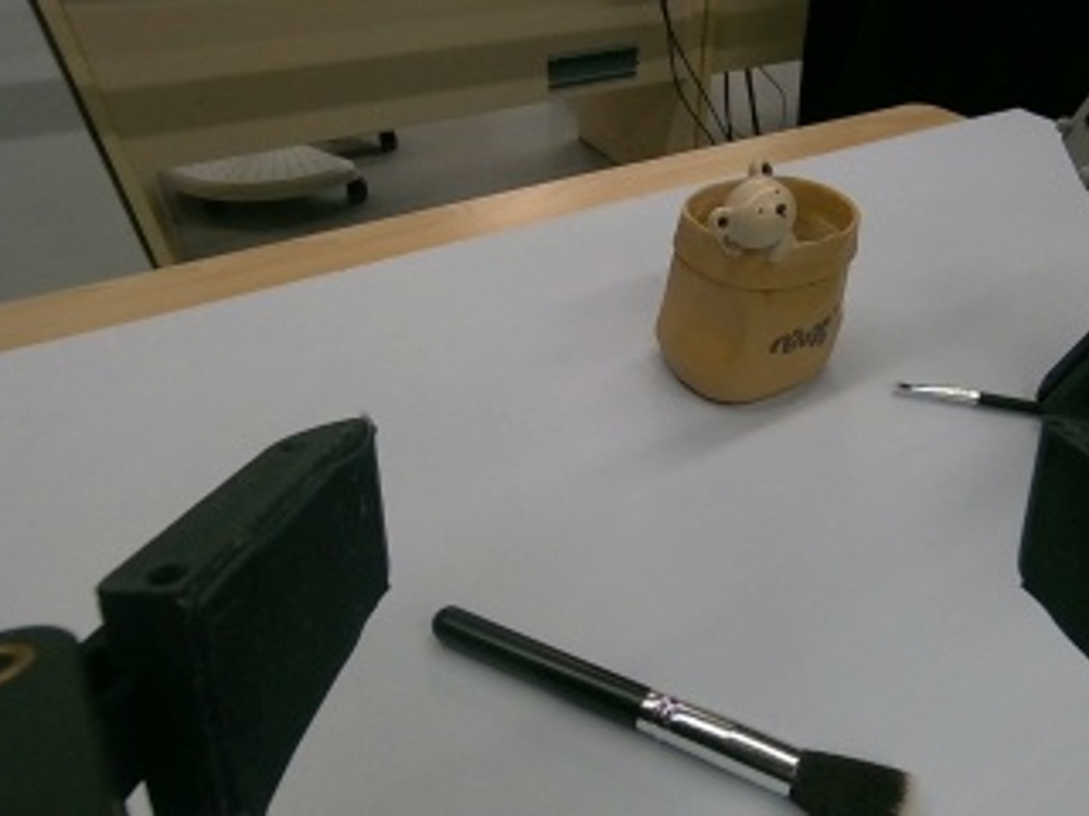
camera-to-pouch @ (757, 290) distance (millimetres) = 296
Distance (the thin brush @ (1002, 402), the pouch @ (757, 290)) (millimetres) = 130
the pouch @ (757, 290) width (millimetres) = 75
